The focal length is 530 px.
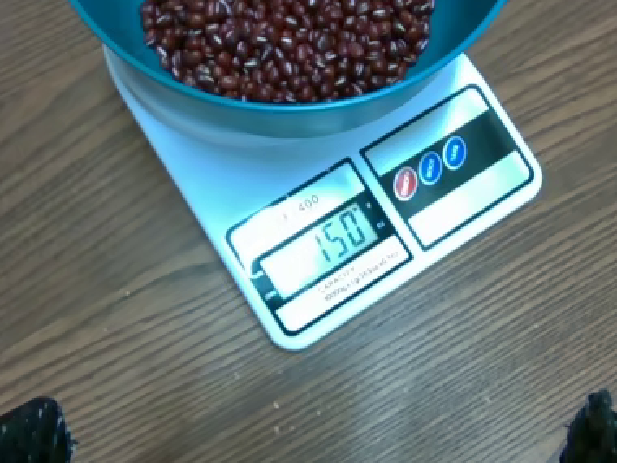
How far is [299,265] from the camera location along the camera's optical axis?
23.7cm

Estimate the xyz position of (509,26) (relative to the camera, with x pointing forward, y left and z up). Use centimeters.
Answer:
(28.6, -11.0, 11.2)

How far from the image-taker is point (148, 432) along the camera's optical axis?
0.777 feet

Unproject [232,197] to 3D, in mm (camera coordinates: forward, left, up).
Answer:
(242, 34, 15)

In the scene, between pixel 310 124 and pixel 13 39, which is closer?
pixel 310 124

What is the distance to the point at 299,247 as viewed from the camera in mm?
239

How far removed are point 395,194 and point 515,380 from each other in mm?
104

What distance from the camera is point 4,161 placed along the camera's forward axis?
268 mm

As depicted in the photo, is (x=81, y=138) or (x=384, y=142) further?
(x=81, y=138)

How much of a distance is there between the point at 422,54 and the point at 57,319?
205 mm

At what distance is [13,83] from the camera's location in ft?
0.91

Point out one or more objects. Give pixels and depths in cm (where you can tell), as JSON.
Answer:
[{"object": "bowl", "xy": [99, 17]}, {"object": "scale", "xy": [333, 242], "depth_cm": 24.0}]

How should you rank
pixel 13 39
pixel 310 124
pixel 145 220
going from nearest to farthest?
1. pixel 310 124
2. pixel 145 220
3. pixel 13 39

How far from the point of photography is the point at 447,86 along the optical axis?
253 mm

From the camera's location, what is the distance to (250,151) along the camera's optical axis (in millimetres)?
245

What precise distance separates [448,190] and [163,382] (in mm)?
159

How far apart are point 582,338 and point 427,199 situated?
0.10 meters

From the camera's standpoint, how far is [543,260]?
10.06 inches
